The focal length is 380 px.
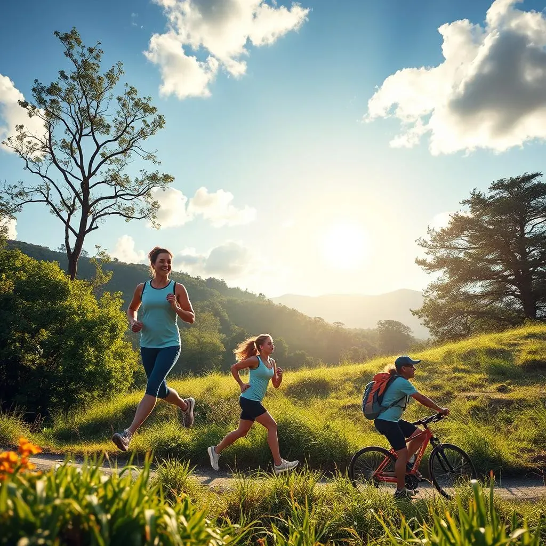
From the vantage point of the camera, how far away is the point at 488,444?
727cm

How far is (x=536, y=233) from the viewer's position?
1017 inches

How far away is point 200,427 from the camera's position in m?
8.98

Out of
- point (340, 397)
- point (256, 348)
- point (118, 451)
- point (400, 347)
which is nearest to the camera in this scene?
point (256, 348)

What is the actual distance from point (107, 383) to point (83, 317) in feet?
10.1

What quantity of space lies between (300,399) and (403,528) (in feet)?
31.1

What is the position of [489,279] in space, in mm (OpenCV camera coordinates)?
(15373, 473, 26969)

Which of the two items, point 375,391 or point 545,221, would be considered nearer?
point 375,391

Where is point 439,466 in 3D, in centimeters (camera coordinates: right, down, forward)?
(255, 297, 582)

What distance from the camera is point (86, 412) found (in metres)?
12.8

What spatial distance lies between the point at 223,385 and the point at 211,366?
4897cm

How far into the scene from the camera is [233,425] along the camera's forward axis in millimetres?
8875

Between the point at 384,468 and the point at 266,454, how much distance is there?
258 centimetres

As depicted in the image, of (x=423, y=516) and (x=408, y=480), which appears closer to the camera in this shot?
(x=423, y=516)

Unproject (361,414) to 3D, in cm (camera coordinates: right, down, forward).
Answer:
(245, 389, 1048)

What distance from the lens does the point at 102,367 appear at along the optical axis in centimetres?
1628

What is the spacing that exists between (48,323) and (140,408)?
13.8 meters

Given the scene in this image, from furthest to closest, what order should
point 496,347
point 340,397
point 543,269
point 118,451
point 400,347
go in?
point 400,347 > point 543,269 > point 496,347 > point 340,397 > point 118,451

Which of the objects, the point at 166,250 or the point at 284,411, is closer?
the point at 166,250

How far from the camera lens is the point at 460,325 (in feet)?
89.3

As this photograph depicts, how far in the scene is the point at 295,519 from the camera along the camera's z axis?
334 cm

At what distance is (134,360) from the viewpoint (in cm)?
1916

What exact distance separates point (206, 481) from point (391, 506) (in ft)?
10.7
